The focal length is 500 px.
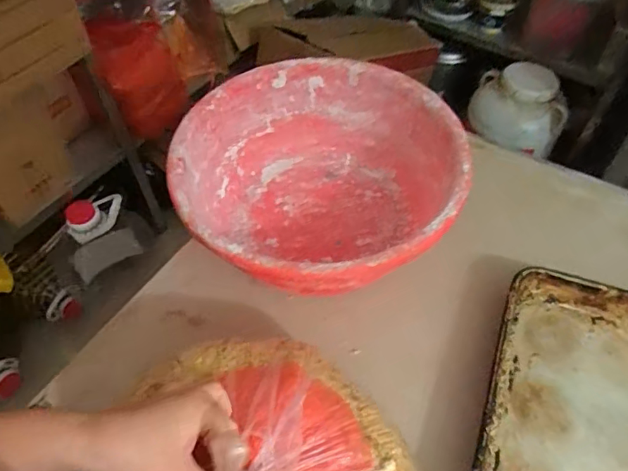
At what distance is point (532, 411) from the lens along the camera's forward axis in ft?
1.884

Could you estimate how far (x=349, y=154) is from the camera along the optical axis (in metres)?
0.820

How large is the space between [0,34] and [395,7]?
1.497 meters

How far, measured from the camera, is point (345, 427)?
1.477 feet

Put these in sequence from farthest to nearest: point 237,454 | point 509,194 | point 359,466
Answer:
point 509,194 → point 359,466 → point 237,454

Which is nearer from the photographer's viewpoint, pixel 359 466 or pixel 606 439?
pixel 359 466

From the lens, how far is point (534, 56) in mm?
1722

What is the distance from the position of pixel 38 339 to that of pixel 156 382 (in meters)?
1.204

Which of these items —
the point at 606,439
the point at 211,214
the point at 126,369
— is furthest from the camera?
the point at 211,214

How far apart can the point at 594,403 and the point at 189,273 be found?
0.529 metres

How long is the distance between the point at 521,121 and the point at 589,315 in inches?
37.72

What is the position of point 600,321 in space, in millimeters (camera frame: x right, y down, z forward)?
(367, 111, 641)

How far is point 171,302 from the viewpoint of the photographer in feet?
2.207

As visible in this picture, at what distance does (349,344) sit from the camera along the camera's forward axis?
0.657 meters

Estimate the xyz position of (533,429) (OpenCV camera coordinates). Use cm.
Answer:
(24.7, 21.8, 56.3)

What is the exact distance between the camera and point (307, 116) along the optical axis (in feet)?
2.652

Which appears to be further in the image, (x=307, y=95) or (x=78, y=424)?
(x=307, y=95)

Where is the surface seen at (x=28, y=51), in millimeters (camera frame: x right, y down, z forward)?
(-516, -333, 904)

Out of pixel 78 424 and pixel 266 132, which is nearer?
pixel 78 424

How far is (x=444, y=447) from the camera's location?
0.580 m

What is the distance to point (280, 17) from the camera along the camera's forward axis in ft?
5.402

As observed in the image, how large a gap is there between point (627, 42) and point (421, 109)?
121.1cm

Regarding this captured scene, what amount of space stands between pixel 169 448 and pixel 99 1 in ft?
4.032
